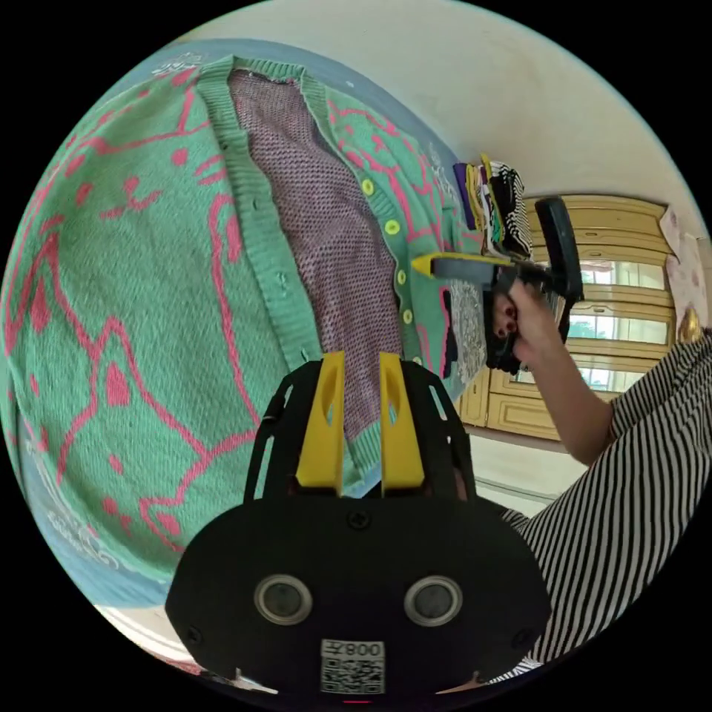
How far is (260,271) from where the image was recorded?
16.2 cm

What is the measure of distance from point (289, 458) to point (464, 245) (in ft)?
1.978

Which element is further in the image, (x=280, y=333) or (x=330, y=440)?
(x=280, y=333)

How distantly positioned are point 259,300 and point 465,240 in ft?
1.779

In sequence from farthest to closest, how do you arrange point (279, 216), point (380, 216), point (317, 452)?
point (380, 216)
point (279, 216)
point (317, 452)

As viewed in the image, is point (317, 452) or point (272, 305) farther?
point (272, 305)

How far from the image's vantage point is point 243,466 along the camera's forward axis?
7.00 inches

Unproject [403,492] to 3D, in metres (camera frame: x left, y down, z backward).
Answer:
(-0.015, 0.043, -0.061)

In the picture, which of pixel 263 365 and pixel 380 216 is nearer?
pixel 263 365

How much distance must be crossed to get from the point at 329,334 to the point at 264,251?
4.13 inches

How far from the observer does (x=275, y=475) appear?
0.200 ft

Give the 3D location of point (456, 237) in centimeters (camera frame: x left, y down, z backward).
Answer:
(-24.1, -31.1, -42.9)

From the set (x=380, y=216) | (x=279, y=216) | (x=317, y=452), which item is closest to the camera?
(x=317, y=452)

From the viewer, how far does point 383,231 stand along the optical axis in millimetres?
255

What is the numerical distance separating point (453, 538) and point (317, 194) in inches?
11.20

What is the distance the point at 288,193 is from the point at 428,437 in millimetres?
245

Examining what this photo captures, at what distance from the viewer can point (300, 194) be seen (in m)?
0.175

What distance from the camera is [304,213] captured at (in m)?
0.183

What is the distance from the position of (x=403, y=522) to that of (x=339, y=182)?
30.5cm

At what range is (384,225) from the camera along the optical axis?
254 millimetres

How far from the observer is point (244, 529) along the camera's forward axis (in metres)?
0.041

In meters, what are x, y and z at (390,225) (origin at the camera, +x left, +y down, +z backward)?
(-0.044, -0.196, -0.257)

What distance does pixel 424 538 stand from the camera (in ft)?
0.136
